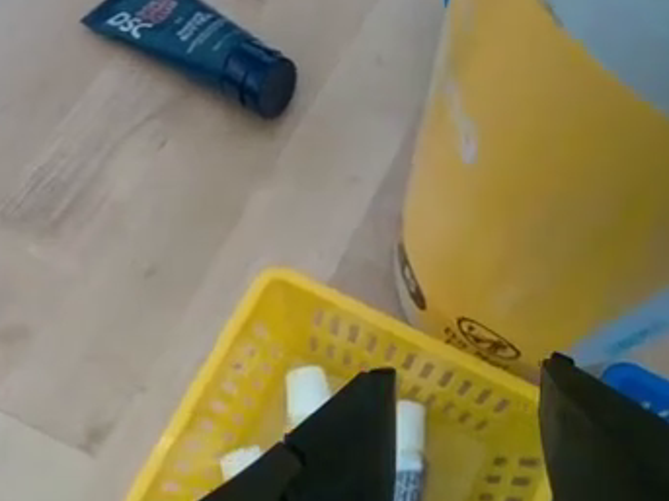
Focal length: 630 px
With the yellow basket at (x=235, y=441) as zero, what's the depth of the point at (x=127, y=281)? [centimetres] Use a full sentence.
The range offset of the point at (x=127, y=281) beyond the yellow basket at (x=235, y=441) is 4 centimeters.
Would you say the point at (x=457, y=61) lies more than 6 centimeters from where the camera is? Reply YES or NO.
YES
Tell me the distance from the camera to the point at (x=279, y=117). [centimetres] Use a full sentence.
The distance from the camera to the point at (x=279, y=117) is 30 centimeters.
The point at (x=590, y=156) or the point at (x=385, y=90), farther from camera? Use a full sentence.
Comparing how far the point at (x=590, y=156) and the point at (x=385, y=90) are from the camera, the farther is the point at (x=385, y=90).
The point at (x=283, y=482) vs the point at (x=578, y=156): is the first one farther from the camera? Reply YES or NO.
NO
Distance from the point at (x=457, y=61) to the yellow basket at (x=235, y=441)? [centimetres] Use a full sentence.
Measured in 3D, the distance from the yellow basket at (x=235, y=441) to the point at (x=457, y=61) is 16 centimeters.
